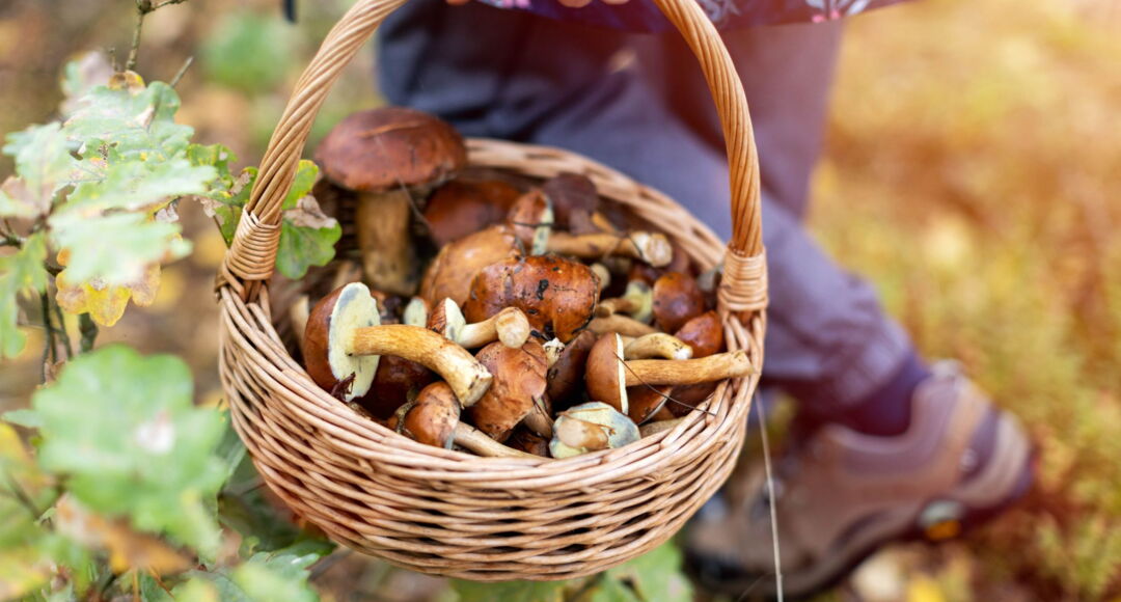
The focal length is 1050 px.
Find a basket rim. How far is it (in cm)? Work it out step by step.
Position in the image: (470, 465)
Opposite edges: (227, 389), (761, 326)
Apparent size = sqrt((761 - 227)^2 + (389 - 326)^2) = 538 px
True size ≈ 25.6 cm
Depth = focal length * true size / apparent size = 1050 * 25.6 / 538 = 50.0 cm
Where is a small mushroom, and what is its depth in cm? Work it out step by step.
Position in the image: (366, 340)
Opposite edges: (306, 330), (490, 377)
Apparent size = sqrt((490 - 306)^2 + (377 - 330)^2) = 190 px
True size ≈ 9.4 cm
Depth = focal length * true size / apparent size = 1050 * 9.4 / 190 = 51.9 cm
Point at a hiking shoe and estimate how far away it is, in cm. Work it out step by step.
Position in the image: (864, 493)
Opposite edges: (688, 564), (1021, 430)
Apparent size = sqrt((1021 - 688)^2 + (564 - 430)^2) = 359 px
True size ≈ 28.6 cm
Depth = focal length * true size / apparent size = 1050 * 28.6 / 359 = 83.6 cm
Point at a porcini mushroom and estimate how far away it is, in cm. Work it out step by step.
Position in the image: (389, 183)
Opposite edges: (384, 291), (393, 107)
Apparent size = sqrt((393 - 384)^2 + (291 - 107)^2) = 184 px
True size ≈ 10.5 cm
Depth = focal length * true size / apparent size = 1050 * 10.5 / 184 = 59.9 cm
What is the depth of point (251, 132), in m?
1.135
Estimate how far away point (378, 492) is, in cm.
47.7
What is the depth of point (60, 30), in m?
1.172
